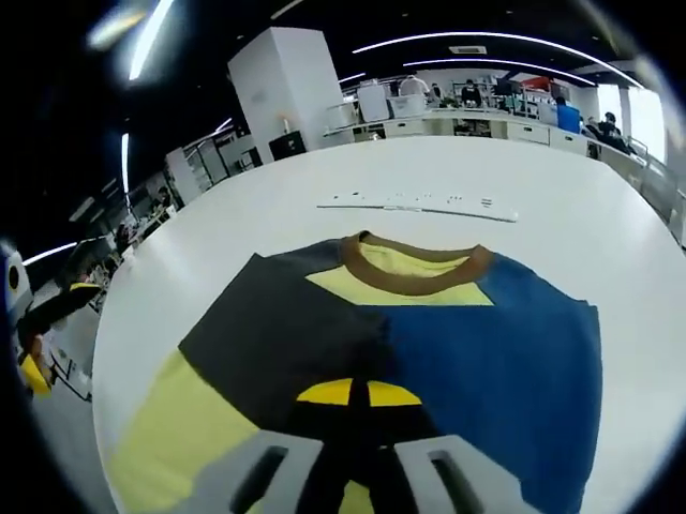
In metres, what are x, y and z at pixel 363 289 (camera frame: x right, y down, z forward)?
(0.008, 0.012, 0.176)

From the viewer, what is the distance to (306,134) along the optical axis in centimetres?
234.2

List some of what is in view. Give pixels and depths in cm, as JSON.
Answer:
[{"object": "long white strip", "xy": [423, 203], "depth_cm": 27.1}]

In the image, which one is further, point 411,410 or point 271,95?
point 271,95

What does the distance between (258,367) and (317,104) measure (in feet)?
10.82

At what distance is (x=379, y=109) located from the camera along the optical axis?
1798 millimetres

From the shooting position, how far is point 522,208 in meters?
0.21

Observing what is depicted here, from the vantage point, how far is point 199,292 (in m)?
0.26

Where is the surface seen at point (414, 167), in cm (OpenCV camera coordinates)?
(11.7, -20.5, 39.1)

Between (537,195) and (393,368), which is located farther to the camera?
(537,195)

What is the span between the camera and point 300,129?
2.33 metres

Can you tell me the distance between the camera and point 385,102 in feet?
5.66

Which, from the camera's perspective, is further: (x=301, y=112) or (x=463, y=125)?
(x=463, y=125)

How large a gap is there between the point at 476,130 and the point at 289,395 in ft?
15.88

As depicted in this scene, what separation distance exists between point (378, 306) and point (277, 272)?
120 mm

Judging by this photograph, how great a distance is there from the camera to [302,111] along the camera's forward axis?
88.58 inches

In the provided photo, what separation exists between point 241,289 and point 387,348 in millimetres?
162

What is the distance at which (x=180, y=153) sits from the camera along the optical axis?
4.08m
